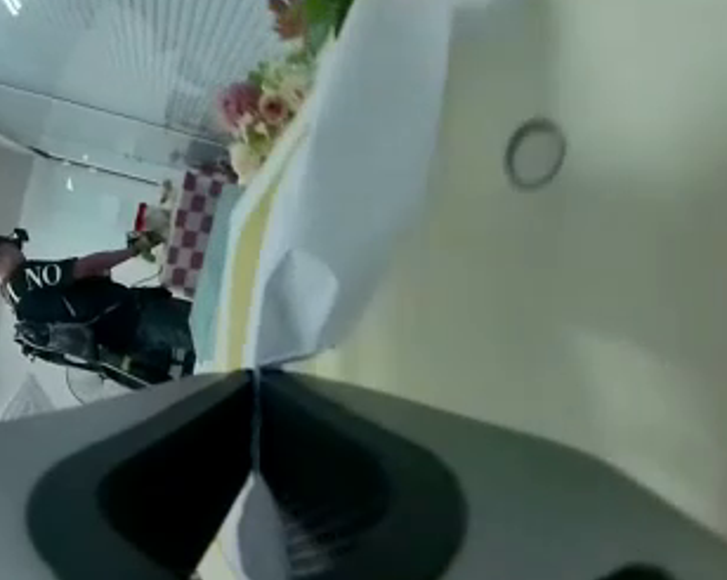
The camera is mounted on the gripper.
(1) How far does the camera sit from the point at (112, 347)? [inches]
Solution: 55.3 inches
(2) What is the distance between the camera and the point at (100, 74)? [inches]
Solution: 25.8 inches
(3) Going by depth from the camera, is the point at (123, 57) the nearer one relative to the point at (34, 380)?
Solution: yes
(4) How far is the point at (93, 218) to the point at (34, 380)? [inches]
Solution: 87.2 inches
